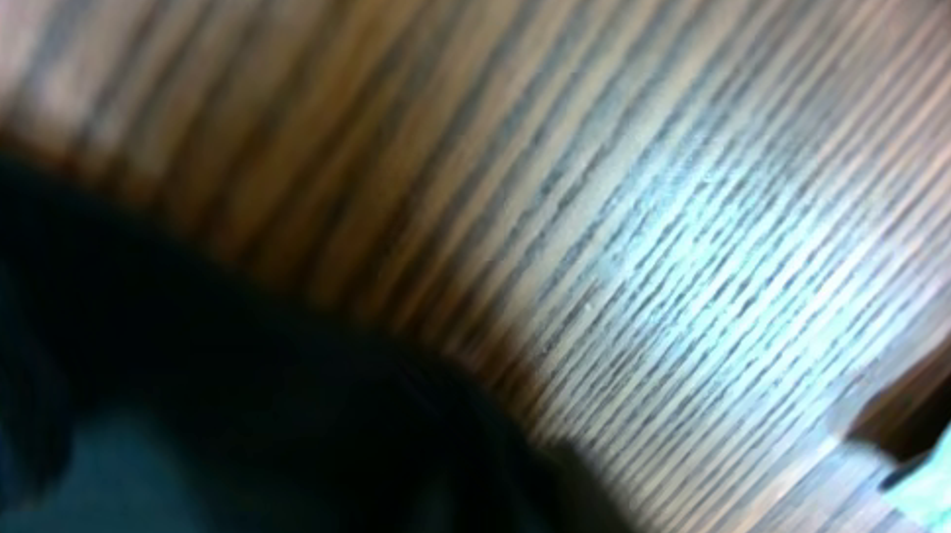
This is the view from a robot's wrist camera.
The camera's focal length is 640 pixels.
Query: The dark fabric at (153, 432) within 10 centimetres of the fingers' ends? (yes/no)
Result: Yes
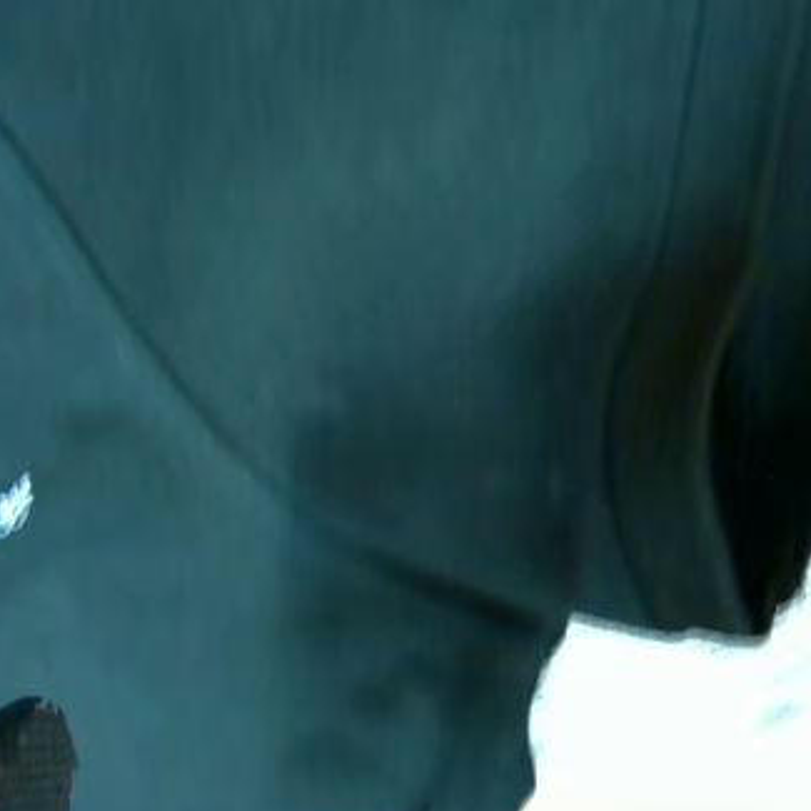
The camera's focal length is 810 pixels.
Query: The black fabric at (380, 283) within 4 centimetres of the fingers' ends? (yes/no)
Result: No
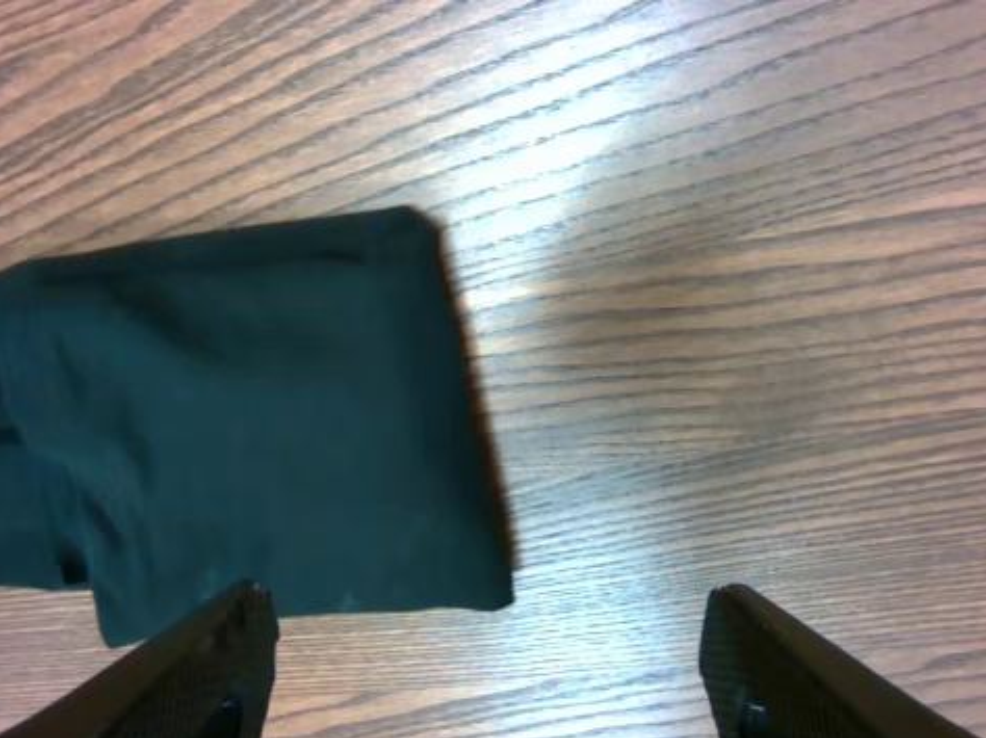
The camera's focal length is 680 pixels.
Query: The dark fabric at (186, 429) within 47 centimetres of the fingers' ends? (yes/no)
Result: Yes
